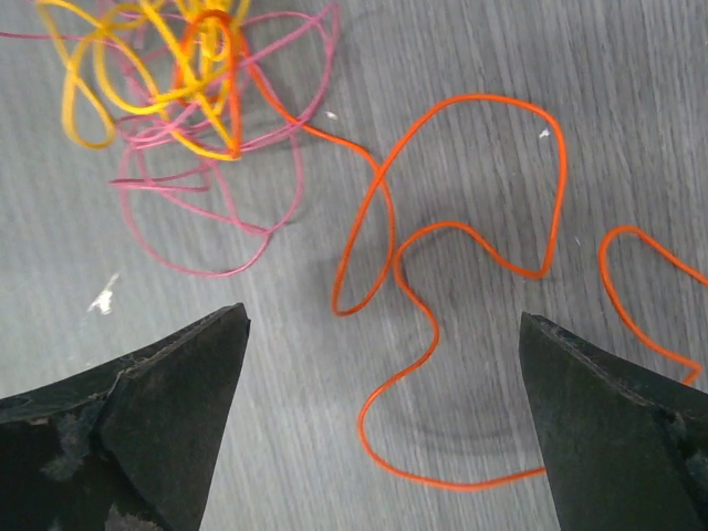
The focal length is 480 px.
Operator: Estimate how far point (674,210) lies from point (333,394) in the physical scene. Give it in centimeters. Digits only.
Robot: 14
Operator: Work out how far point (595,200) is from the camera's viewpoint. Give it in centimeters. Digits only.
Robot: 15
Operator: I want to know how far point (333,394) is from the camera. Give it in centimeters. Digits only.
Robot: 19
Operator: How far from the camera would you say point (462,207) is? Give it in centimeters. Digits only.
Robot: 16
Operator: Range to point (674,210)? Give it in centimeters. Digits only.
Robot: 14
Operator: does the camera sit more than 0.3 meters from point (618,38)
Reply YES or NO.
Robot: NO
